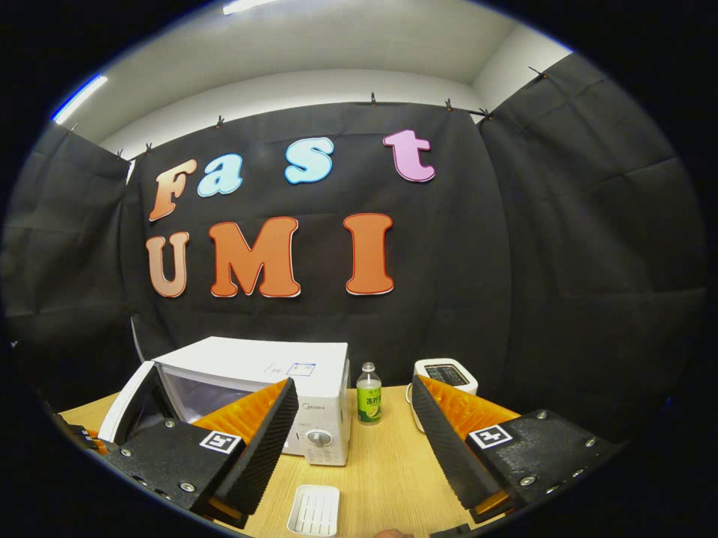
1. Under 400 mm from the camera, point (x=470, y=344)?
No.
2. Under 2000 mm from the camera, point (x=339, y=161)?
Yes.
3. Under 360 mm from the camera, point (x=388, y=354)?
No.
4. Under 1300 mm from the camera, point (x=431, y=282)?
Yes.
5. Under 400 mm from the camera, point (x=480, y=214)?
No.
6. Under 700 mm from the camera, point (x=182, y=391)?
Yes.
